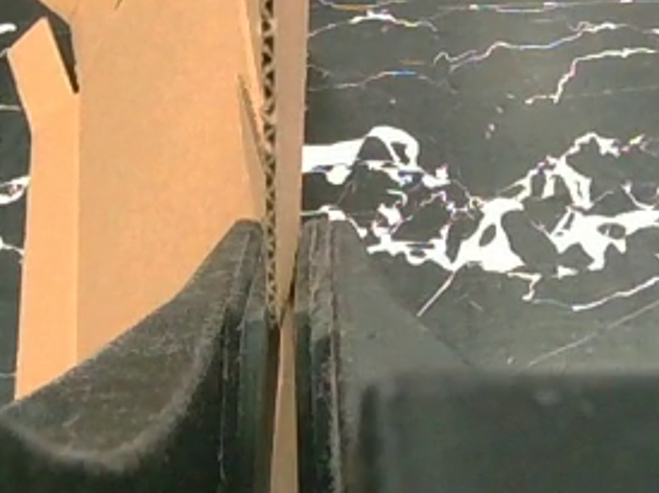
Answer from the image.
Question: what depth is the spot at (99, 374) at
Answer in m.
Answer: 0.086 m from the camera.

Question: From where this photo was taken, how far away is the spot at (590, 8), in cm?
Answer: It's about 35.9 cm away.

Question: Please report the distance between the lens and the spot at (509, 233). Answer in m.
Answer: 0.333 m from the camera.

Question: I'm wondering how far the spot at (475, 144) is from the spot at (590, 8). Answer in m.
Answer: Looks like 0.074 m.

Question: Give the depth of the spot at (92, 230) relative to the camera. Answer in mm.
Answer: Looks like 332 mm.

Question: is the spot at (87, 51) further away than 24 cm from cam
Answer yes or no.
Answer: yes

